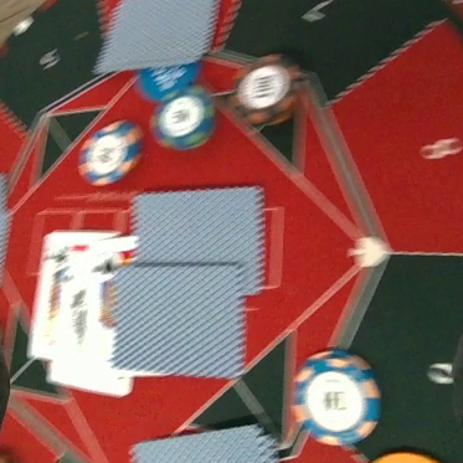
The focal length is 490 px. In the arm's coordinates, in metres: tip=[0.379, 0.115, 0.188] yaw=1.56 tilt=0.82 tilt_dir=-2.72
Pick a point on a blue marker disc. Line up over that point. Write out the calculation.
Blue marker disc: at (158, 82)
Going straight down, the gripper lands at: (367, 348)
Error right in the picture ≈ -0.125 m
Error up in the picture ≈ 0.172 m
Picture right, in the arm's axes = (cos(yaw), sin(yaw)) = (cos(1.56), sin(1.56)) = (0.011, 1.000)
Picture up, in the arm's axes = (-sin(yaw), cos(yaw)) = (-1.000, 0.011)
Move = error right · picture right + error up · picture up = -0.125 · (0.011, 1.000) + 0.172 · (-1.000, 0.011) = (-0.173, -0.123) m
New position = tip + move = (0.379, 0.115) + (-0.173, -0.123) = (0.206, -0.008) m
Length of the move = √((-0.173)² + (-0.123)²) = 0.212 m
Lined up before moving (within 0.02 m)? 0.212 ≥ 0.02, so no
